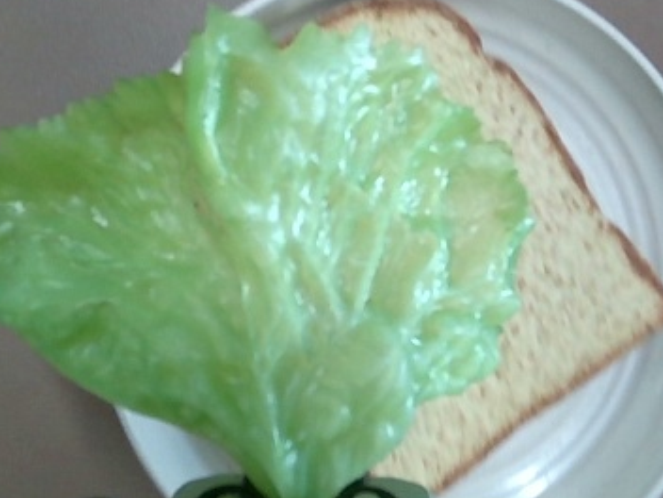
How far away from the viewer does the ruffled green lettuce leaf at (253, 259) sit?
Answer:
About 11.7 cm from the camera.
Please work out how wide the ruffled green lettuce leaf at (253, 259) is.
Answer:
Somewhere near 7.7 cm.
